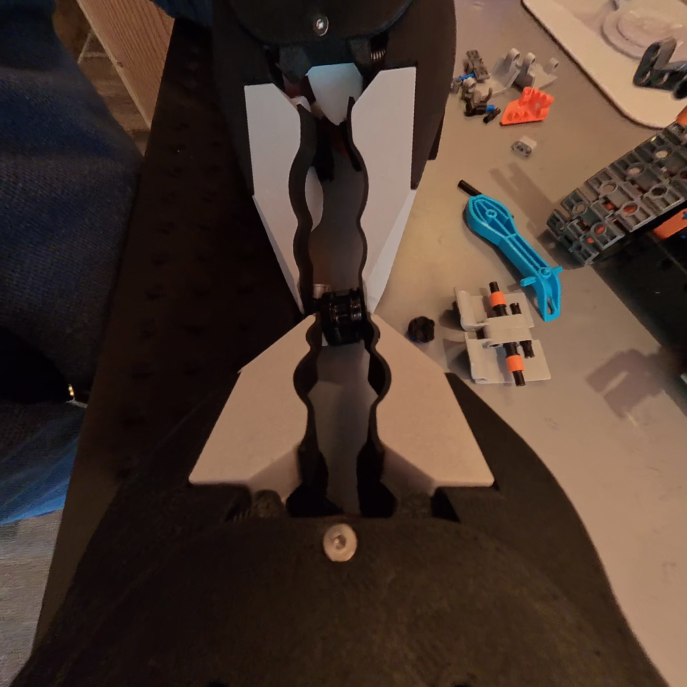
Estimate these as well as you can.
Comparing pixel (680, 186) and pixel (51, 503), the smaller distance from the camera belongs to pixel (680, 186).
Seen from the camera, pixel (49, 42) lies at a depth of 14.0 cm.
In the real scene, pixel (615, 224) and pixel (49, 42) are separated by 30.8 cm, point to point.
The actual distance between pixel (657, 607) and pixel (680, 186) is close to 20.1 cm.
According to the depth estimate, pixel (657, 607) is 13.0 cm from the camera.
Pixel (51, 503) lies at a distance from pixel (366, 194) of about 29.8 cm.
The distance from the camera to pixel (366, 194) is 13.0 cm.
